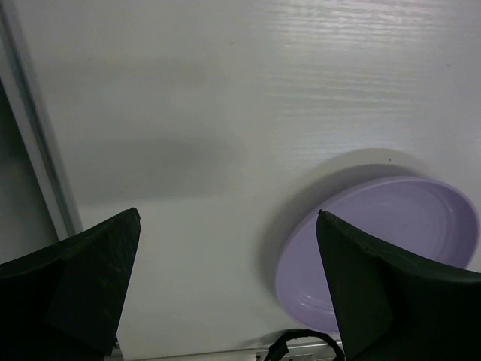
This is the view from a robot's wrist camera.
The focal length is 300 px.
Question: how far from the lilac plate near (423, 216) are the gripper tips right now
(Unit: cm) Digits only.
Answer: 22.1

